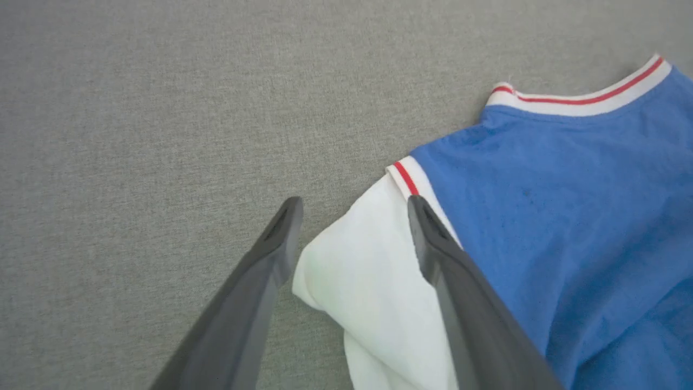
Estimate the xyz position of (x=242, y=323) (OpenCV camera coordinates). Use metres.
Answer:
(-0.024, 0.032, 0.060)

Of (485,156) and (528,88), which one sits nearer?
(485,156)

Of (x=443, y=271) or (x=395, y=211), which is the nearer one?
(x=443, y=271)

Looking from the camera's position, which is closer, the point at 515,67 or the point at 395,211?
the point at 395,211

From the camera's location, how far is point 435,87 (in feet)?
0.60

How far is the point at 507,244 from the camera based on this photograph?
0.502 ft

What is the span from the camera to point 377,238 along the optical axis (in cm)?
14.6

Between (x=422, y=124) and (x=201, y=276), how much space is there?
16.0 centimetres

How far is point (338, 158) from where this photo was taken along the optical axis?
0.16 metres

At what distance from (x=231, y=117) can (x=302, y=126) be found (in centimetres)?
4.5

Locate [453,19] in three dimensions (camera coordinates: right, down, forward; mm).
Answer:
(84, -129, 204)

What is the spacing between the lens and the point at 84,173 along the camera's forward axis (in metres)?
0.15

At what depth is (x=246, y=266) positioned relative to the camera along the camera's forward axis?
0.242ft

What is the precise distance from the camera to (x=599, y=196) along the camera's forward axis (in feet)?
0.54

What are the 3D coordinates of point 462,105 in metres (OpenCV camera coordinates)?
(0.080, -0.054, 0.179)

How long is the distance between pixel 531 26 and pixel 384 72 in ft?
0.45

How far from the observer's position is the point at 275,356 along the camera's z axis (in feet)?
0.44

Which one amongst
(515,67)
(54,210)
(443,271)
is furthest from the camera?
(515,67)

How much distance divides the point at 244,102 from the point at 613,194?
0.25 m

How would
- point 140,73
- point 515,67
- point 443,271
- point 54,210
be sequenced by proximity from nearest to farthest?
point 443,271 < point 54,210 < point 140,73 < point 515,67

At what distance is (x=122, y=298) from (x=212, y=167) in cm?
8.5

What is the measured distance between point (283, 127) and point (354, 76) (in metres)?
0.06

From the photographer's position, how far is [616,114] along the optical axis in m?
0.19
